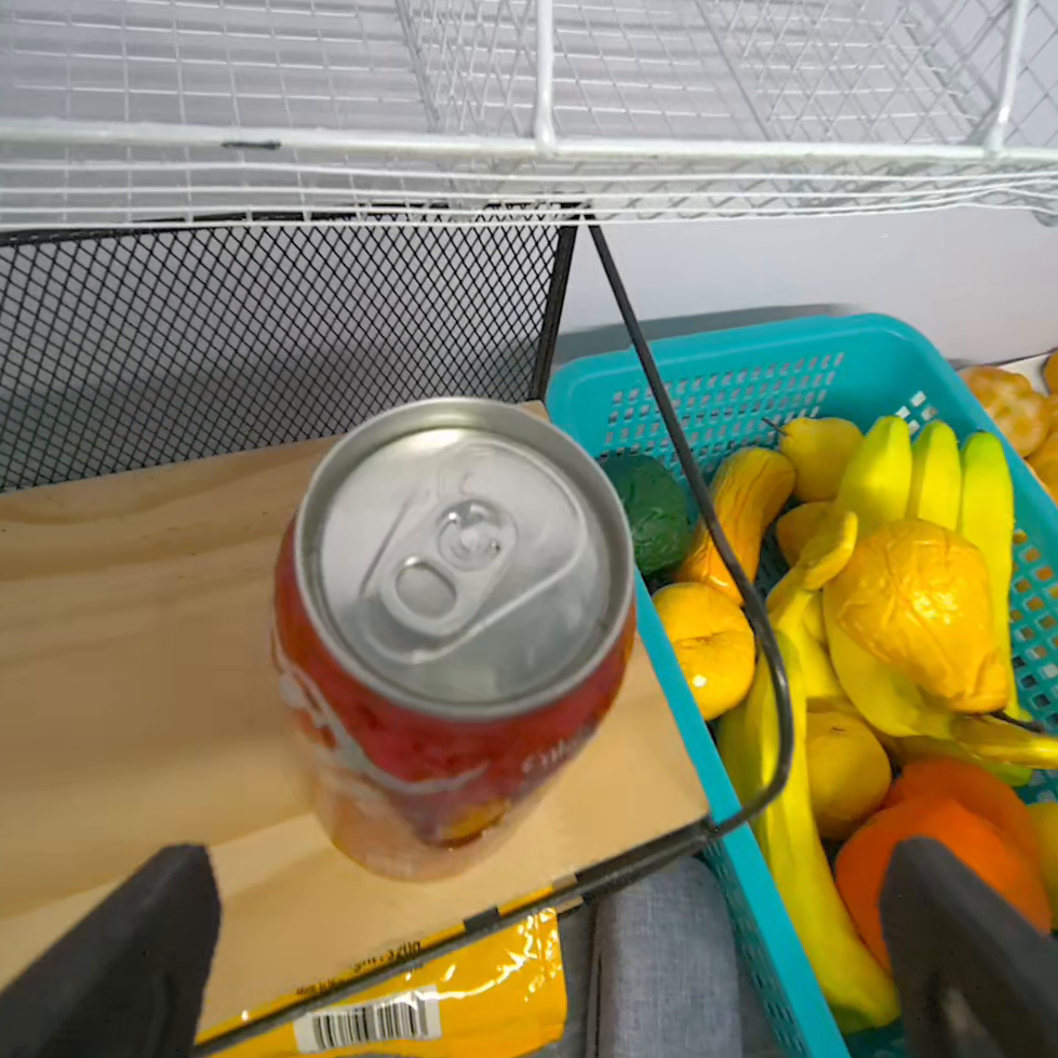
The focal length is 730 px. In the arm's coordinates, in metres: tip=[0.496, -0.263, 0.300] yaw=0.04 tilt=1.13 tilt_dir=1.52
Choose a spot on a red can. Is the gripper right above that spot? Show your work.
Red can: pixel (453, 626)
Going straight down, the gripper lands at: (414, 1002)
Gap right in the picture ≈ -0.013 m, ignoring height (the point only appears right of the landing spot because of the viewpoint)
Gap up in the picture ≈ 0.033 m
Picture right, in the arm's axes = (cos(yaw), sin(yaw)) = (cos(0.04), sin(0.04)) = (0.999, 0.040)
Picture up, in the arm's axes = (-sin(yaw), cos(yaw)) = (-0.040, 0.999)
Move = gap right · picture right + gap up · picture up = -0.013 · (0.999, 0.040) + 0.033 · (-0.040, 0.999) = (-0.014, 0.032) m
New position = tip + move = (0.496, -0.263) + (-0.014, 0.032) = (0.482, -0.231) m
Length of the move = √((-0.014)² + 0.032²) = 0.035 m
Lined up (within 0.02 m)? 0.035 ≥ 0.02, so no
